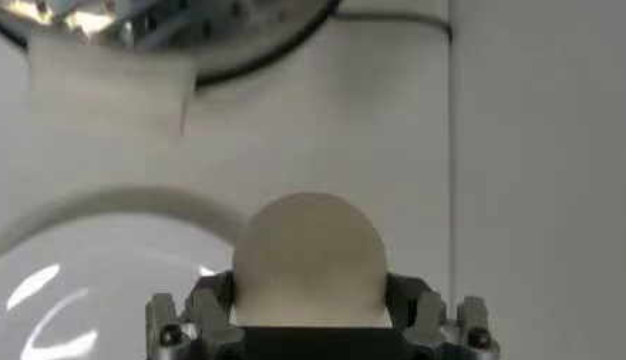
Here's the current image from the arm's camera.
the depth at the baozi at (308, 258) in metres?
0.215 meters
Is the point at (562, 325) or is the steamer at (133, 14) the farther one from the camera?
the point at (562, 325)
What's the depth of the point at (61, 320) in this frame in metres?
0.393 meters
how far away is the point at (501, 9) from the camera in this shot
I need it in metres.
0.534 meters
I need to know: is the point at (256, 286) over 0.1 meters from the camera?
yes
What depth would a depth sensor at the camera report for the point at (152, 312) in metres?
0.163 meters
